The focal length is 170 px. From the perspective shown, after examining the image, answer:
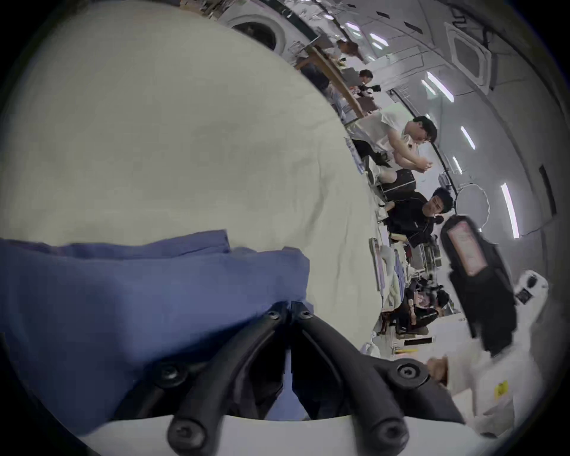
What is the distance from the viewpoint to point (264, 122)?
0.717ft

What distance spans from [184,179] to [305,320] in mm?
129

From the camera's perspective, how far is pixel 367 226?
1.572 ft

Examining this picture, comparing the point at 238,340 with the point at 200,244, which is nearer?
the point at 238,340

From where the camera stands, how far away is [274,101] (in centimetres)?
26.7

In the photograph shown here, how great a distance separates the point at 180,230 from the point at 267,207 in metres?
0.095

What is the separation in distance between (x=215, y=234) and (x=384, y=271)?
580 mm

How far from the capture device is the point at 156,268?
74mm

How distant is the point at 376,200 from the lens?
2.498ft

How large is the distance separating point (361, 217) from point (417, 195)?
1320 millimetres

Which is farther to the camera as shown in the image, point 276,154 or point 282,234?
point 276,154

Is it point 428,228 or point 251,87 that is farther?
point 428,228

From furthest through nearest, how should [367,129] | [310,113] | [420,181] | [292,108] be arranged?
[420,181], [367,129], [310,113], [292,108]

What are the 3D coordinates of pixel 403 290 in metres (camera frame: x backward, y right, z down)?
(-1.526, 1.330, 0.698)

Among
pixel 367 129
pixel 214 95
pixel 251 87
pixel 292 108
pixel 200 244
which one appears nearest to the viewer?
pixel 200 244

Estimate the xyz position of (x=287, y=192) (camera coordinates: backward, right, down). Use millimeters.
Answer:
(-211, 2, -46)

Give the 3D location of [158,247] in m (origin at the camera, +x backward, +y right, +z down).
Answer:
(-0.084, -0.077, 0.011)

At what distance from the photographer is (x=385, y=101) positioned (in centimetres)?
425.8

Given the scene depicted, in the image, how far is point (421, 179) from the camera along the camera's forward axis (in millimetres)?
4809

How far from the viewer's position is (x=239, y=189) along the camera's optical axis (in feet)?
0.506

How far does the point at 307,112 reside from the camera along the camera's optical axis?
15.15 inches

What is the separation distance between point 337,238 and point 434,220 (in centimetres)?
155.9

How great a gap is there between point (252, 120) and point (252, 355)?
24.8 cm
